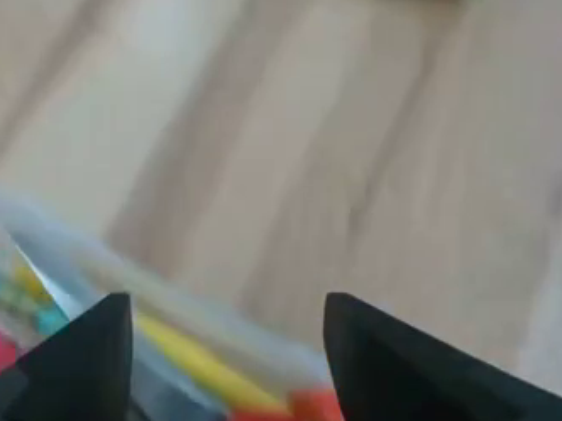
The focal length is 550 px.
(1) How far does pixel (324, 249) lie from the point of view of this shot? I need it in cm. Round it. Just the number.
Solution: 19
(2) depth of pixel (425, 112)
I need it in cm. Round it. Just the number.
Solution: 21
(3) Give the depth of pixel (308, 26) relative to the camera. I need it in cm. Round it. Just the number.
Solution: 21
(4) So how far away from us is pixel (159, 305) in this picture? I need it in cm. Round it. Just the number.
Solution: 17
(5) What's the depth of pixel (481, 54) in this frame? I need it in cm. Round it. Just the number.
Solution: 23
(6) Given pixel (396, 32) and pixel (336, 332), return the one farther from the camera.
Solution: pixel (396, 32)
